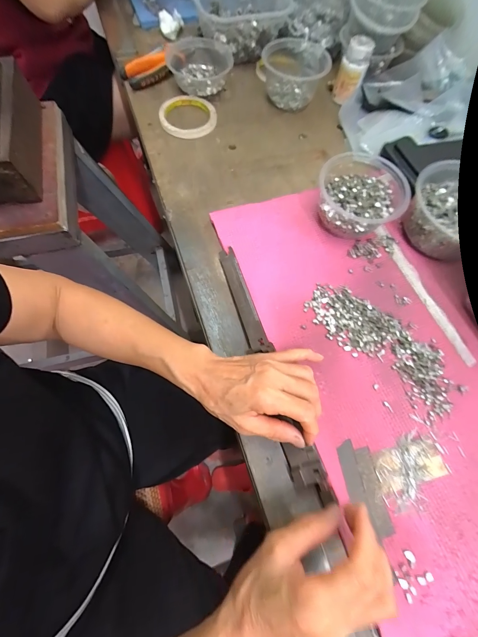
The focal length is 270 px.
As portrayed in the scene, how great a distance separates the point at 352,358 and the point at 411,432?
99mm

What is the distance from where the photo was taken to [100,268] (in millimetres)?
561

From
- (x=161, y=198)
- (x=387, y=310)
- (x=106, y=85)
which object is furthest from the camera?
(x=106, y=85)

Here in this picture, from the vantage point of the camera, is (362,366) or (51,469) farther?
(362,366)

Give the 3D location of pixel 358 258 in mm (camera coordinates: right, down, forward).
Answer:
(167, -84, 381)

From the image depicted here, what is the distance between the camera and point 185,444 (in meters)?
0.511

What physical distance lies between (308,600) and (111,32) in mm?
901

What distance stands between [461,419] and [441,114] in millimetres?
523

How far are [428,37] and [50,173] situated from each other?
716 mm

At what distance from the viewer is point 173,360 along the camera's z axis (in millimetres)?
285

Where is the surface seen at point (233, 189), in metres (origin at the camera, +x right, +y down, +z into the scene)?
(-0.009, -0.207, 0.437)

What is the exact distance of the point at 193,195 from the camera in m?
0.416

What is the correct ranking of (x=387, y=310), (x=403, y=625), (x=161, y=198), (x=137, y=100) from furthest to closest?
(x=137, y=100)
(x=161, y=198)
(x=387, y=310)
(x=403, y=625)

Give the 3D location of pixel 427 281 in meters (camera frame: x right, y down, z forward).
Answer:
(0.260, -0.051, 0.376)

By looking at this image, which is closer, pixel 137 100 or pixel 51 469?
pixel 51 469

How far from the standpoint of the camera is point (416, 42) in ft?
1.648

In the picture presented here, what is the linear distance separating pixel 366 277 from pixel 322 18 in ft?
1.774

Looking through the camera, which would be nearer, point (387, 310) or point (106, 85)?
point (387, 310)

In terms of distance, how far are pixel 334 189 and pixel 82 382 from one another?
1.539 ft

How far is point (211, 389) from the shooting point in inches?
10.49

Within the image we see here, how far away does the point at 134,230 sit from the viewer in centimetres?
89.9

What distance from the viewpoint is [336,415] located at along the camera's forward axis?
306mm

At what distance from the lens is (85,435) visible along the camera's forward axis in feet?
1.080
